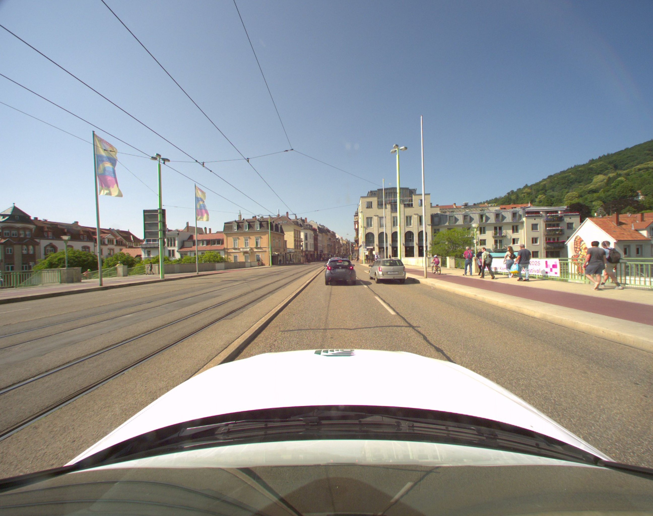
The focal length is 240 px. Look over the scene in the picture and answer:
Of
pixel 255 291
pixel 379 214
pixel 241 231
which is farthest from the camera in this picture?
pixel 241 231

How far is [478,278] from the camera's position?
13.7 metres

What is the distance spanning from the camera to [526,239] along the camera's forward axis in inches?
1959

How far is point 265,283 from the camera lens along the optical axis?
14599 mm

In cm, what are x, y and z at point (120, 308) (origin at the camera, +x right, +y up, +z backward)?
(-674, -164, -781)

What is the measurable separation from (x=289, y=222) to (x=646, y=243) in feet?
239

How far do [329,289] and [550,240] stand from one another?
193 feet

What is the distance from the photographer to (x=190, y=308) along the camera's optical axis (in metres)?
7.56

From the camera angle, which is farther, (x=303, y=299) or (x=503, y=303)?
(x=303, y=299)

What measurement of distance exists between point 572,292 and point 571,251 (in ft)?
160

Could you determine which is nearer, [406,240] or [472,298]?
[472,298]

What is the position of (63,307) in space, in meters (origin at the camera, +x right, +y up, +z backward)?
(-10.02, -1.86, -9.15)

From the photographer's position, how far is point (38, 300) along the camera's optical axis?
11592mm

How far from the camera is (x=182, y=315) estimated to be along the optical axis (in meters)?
6.64

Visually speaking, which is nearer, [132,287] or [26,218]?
[132,287]

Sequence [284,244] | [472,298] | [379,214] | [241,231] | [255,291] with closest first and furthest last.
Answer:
[472,298] → [255,291] → [379,214] → [241,231] → [284,244]

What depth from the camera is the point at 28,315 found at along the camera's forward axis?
7604 mm

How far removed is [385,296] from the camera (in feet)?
30.4

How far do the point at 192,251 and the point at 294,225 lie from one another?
29023 mm

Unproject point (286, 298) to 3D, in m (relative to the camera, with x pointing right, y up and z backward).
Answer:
(-1.58, -1.47, -8.70)

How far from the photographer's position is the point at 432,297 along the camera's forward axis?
9199mm

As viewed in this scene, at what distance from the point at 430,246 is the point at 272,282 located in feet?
148

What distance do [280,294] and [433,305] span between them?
5.77 meters
